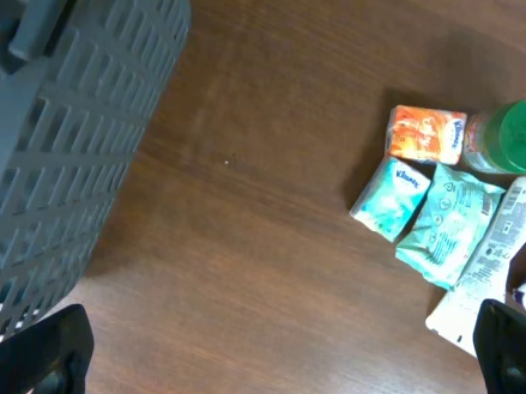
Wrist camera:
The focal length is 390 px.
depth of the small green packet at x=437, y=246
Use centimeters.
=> 38.5 centimeters
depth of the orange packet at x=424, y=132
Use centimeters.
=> 39.6 centimeters
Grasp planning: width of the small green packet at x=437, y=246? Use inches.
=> 2.5 inches
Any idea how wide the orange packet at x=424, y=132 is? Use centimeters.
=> 5.3 centimeters
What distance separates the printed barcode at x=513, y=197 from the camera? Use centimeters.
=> 39.4 centimeters
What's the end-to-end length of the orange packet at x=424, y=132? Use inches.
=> 3.1 inches
